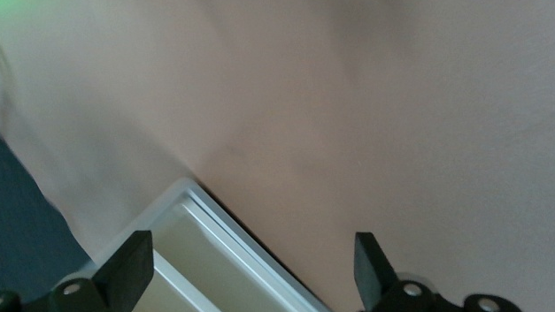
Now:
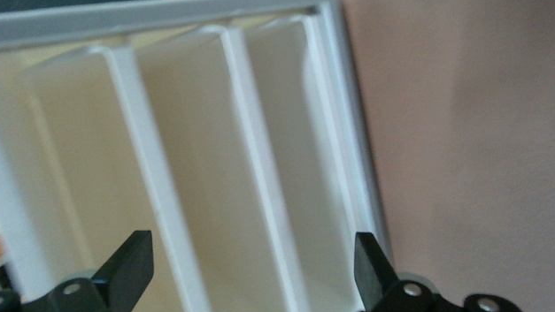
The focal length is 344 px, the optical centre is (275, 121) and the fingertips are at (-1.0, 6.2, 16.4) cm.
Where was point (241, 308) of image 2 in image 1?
out of view
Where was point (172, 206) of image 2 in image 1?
out of view
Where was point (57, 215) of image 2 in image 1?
out of view
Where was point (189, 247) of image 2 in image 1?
out of view
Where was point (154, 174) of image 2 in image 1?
out of view
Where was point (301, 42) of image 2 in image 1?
[191, 219]
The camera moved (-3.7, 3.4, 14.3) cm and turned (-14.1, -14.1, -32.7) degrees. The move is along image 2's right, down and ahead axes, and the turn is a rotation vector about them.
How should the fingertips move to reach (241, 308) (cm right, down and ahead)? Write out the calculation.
Match in image 1: out of view, so can't triangulate
Depth ~ 34.4 cm
Right of the camera ~ -3.5 cm
Down from the camera ~ 18.9 cm
Offset = (right, down, depth) - fingertips = (-3.5, 18.9, 34.4) - (-1.0, 6.2, 16.4) = (-2.5, 12.7, 18.0) cm
Would closing now pinch that exact spot? no
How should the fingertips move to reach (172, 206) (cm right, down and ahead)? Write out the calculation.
Match in image 1: out of view, so can't triangulate
Depth ~ 18.5 cm
Right of the camera = (x - centre x) * depth / focal length = (172 - 275) * 18.5 / 344 = -5.5 cm
Down from the camera = (y - centre y) * depth / focal length = (206 - 121) * 18.5 / 344 = 4.6 cm
Offset = (right, down, depth) - fingertips = (-5.5, 4.6, 18.5) - (-1.0, 6.2, 16.4) = (-4.5, -1.6, 2.1) cm
Would closing now pinch that exact spot? no
